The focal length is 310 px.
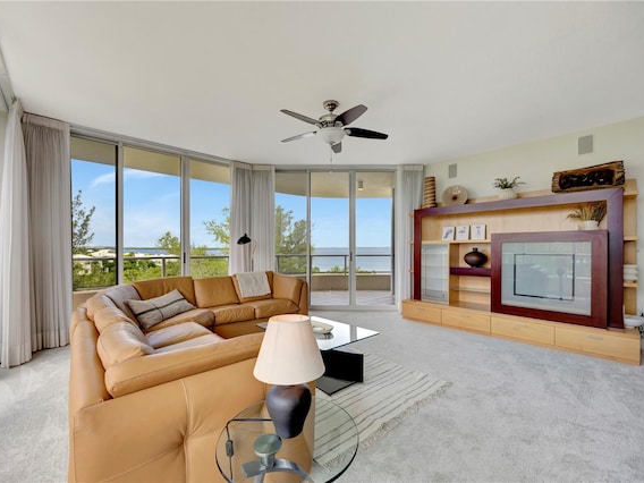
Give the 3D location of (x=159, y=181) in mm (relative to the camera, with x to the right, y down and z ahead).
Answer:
(-2474, -908, 4777)

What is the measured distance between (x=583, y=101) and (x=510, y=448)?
128 inches

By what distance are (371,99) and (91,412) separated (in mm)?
3005

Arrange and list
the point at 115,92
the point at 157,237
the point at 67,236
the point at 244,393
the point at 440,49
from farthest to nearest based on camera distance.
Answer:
1. the point at 157,237
2. the point at 67,236
3. the point at 115,92
4. the point at 440,49
5. the point at 244,393

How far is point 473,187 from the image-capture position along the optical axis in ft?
16.0

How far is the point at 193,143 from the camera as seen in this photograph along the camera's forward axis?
177 inches

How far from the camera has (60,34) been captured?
2185 mm

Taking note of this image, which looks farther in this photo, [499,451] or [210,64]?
[210,64]

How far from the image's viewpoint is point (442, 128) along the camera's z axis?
3.76 meters

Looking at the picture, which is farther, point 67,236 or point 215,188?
point 215,188

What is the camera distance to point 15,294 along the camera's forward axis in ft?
10.4

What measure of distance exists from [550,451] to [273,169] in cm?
514

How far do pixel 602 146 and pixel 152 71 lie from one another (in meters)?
4.95

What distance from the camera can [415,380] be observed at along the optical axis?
2.71m

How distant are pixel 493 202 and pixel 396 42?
9.62 ft

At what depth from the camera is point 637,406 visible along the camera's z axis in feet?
7.30

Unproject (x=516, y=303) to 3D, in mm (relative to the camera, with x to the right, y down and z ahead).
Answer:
(2544, 807, 3951)

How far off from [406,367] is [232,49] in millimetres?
3116

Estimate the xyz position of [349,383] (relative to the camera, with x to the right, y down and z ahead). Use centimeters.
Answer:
(24, 122, 265)

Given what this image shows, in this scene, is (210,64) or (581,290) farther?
(581,290)

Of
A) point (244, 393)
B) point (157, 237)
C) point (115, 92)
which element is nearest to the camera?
point (244, 393)

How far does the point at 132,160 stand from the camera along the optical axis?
4559mm

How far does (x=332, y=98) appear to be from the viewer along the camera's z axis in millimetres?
2971
